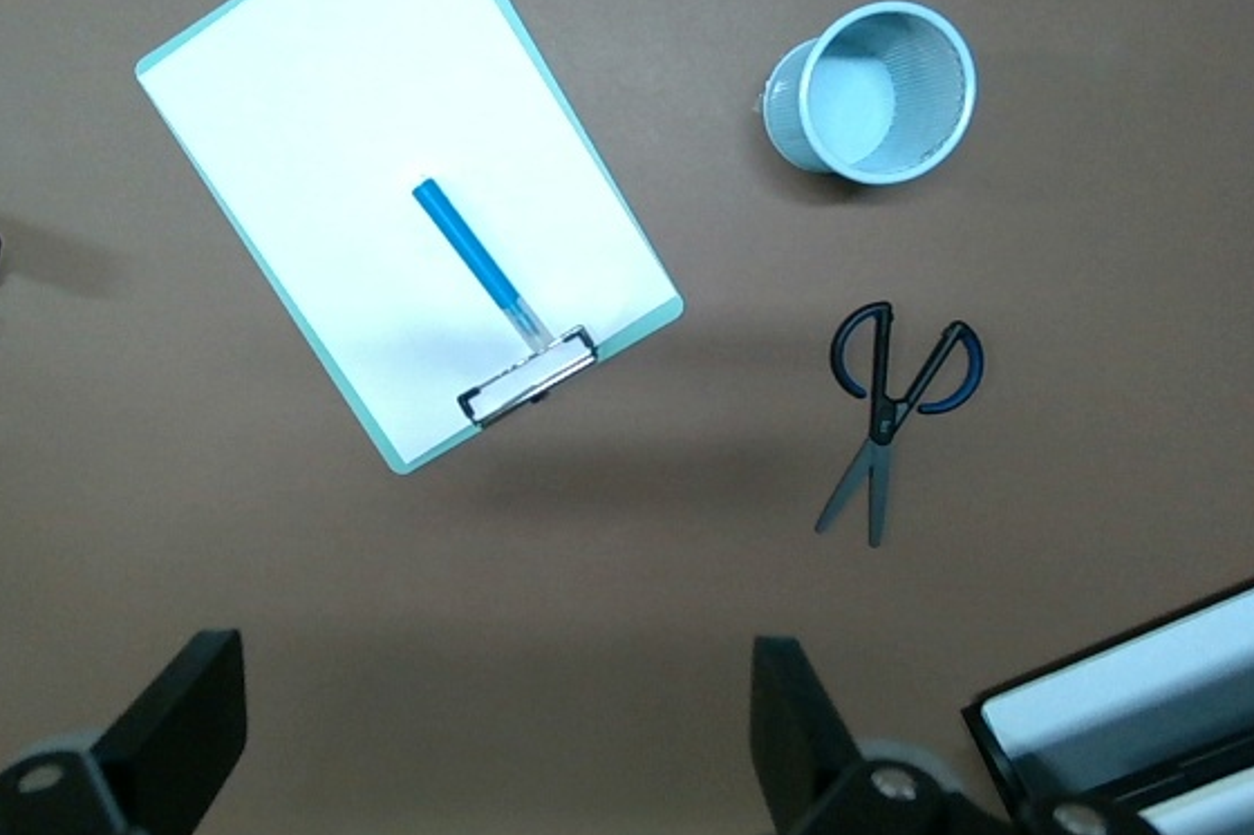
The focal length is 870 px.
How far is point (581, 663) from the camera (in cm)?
60.0
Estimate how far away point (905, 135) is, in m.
0.492
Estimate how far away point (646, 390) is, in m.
0.566
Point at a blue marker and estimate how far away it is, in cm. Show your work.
Position in the image: (431, 195)
Opposite edges: (420, 184), (545, 347)
Span in the image = sqrt((545 - 420)^2 + (347 - 184)^2) = 205 px
Real span: about 12.9 cm
Distance = focal length * real span / span in the image = 870 * 12.9 / 205 = 54.7 cm
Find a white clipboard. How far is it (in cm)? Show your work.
Position in the image: (370, 70)
Opposite edges: (262, 268), (559, 90)
Span in the image = sqrt((559 - 262)^2 + (268 - 90)^2) = 346 px
Real span: about 22.0 cm
Distance = focal length * real span / span in the image = 870 * 22.0 / 346 = 55.3 cm
